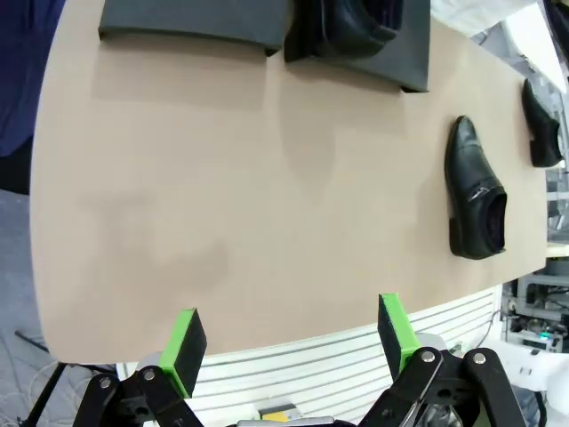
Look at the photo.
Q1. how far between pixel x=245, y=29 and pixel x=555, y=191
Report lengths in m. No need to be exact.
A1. It's about 2.61 metres.

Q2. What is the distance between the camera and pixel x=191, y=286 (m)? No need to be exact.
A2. About 0.36 metres from the camera.

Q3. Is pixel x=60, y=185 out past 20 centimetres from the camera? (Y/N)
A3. Y

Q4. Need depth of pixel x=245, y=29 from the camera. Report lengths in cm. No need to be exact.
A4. It's roughly 32 centimetres from the lens.

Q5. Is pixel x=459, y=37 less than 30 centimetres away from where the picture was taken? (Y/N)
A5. N

